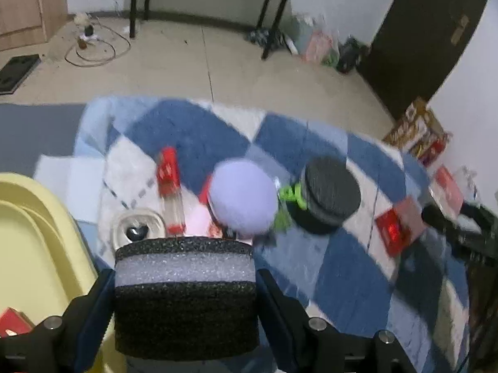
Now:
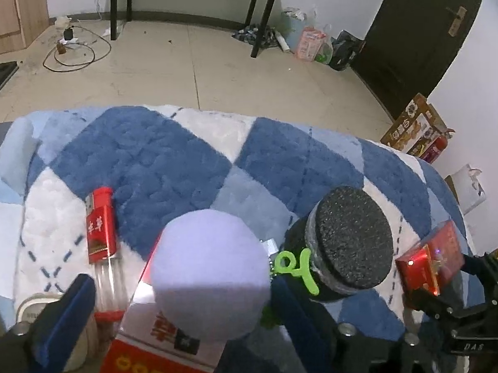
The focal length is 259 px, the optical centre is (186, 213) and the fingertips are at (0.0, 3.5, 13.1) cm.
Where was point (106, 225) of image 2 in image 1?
[173, 171]
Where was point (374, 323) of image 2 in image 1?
[355, 262]
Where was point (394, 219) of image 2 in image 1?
[371, 188]
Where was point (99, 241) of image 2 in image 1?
[168, 181]
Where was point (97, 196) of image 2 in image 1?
[166, 153]
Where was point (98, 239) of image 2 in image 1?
[168, 179]
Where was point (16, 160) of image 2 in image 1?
[98, 128]
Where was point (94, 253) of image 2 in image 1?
[164, 189]
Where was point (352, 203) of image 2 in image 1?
[330, 166]
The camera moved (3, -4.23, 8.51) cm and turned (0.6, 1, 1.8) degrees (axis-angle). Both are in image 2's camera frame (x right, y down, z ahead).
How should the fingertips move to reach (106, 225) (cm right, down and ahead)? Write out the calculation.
Same point in image 1: (173, 171)
Lens distortion: small
Without the rotation = (173, 171) rotated by (-0.6, -1, -1.8) degrees = (167, 174)
Parallax in x = 167 - 106 = 61 px
Pixels from centre = 167 - 186 = -19 px
Depth = (focal length × move right - pixels from centre × move ahead) / parallax = (259 × 3 - (-19) × 8.51) / 61 = (777 - (-161.69)) / 61 = 938.69 / 61 = 15.4 cm
Right of the camera ≈ -4.9 cm
Down from the camera ≈ 0.8 cm
Offset = (right, down, depth) - fingertips = (-4.9, 0.8, 15.4) - (0.0, 3.5, 13.1) = (-4.9, -2.7, 2.3) cm
If I closed now, would that point be between the fingertips? no
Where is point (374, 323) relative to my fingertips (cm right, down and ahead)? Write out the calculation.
Same point in image 1: (355, 262)
Lens distortion: too large to triangulate
Estimated depth ≈ 15.6 cm
Right of the camera ≈ 15.4 cm
Down from the camera ≈ 9.1 cm
Offset = (right, down, depth) - fingertips = (15.4, 9.1, 15.6) - (0.0, 3.5, 13.1) = (15.4, 5.6, 2.5) cm
If I closed now, would that point be between the fingertips? no
